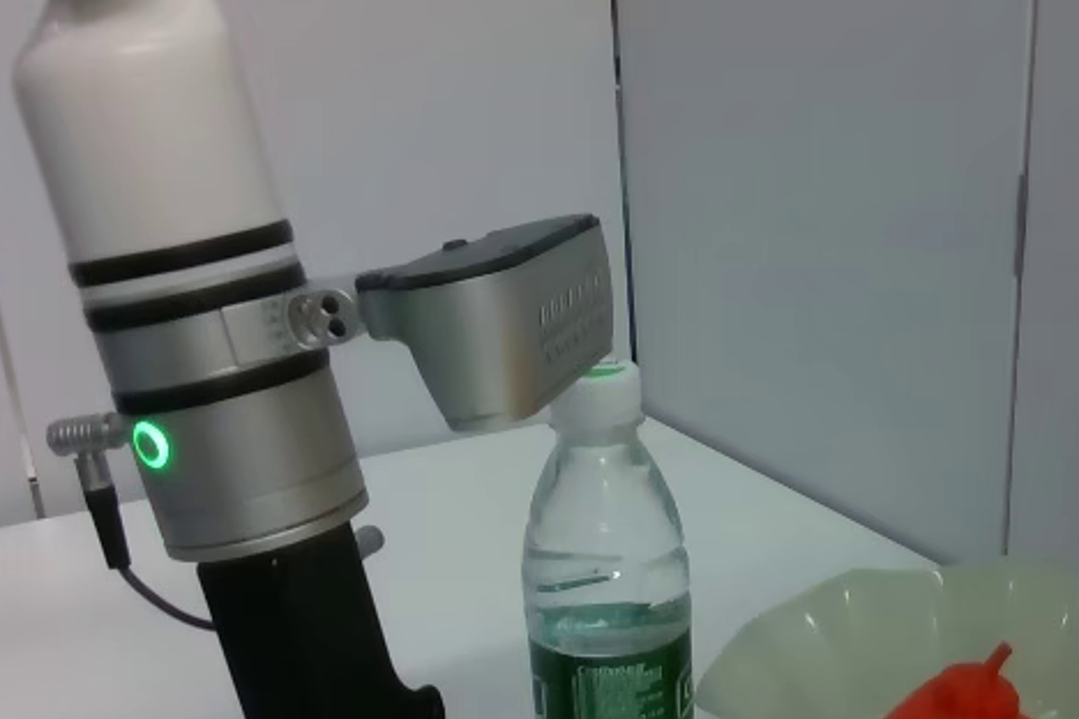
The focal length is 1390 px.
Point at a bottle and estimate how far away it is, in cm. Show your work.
Pixel: (607, 570)
Opposite edges: (527, 608), (688, 602)
Span in the image = √((688 - 527)² + (608 - 602)²) = 161 px
Actual span ≈ 5.7 cm
Distance = focal length × actual span / span in the image = 1390 × 5.7 / 161 = 49.2 cm
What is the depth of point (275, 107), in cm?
85.5
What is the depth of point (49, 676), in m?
0.660
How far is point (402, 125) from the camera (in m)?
0.895
